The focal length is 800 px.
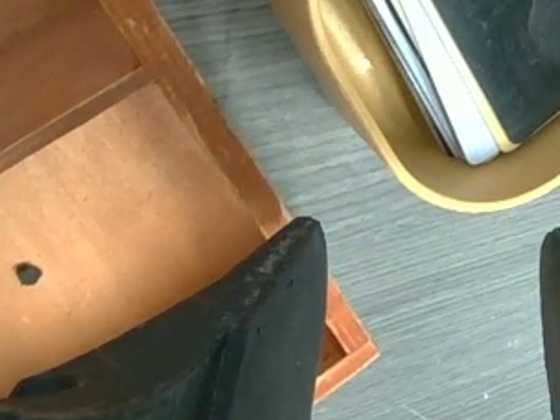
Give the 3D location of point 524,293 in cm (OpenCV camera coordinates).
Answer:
(8.4, 2.9, 26.8)

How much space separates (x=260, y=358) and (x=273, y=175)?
0.383ft

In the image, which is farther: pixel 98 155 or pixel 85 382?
pixel 98 155

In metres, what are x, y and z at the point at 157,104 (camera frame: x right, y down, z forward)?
(-0.027, -0.024, 0.189)

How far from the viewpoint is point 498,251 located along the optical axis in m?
0.25

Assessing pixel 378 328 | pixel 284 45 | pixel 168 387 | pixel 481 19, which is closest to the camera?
pixel 168 387

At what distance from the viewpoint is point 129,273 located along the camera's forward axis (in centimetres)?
20.8

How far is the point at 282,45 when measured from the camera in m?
0.19

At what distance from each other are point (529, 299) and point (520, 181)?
9.6cm

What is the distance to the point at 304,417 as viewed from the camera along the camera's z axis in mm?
129

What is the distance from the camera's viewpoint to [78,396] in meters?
0.07

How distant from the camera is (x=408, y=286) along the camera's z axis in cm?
24.7

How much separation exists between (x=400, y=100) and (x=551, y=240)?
0.07 m

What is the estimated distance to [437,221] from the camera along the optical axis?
239mm

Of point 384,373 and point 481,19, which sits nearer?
point 481,19

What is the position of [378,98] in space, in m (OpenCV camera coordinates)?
(0.023, -0.026, 0.182)

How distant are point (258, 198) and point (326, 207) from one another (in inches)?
2.71

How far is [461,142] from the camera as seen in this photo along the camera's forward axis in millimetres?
188

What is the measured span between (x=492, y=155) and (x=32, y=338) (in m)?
0.12

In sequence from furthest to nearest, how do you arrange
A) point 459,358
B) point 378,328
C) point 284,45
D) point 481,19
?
1. point 459,358
2. point 378,328
3. point 284,45
4. point 481,19

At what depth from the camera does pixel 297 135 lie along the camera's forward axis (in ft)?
0.68

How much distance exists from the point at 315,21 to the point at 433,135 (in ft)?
0.18

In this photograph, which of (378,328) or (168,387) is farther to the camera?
(378,328)
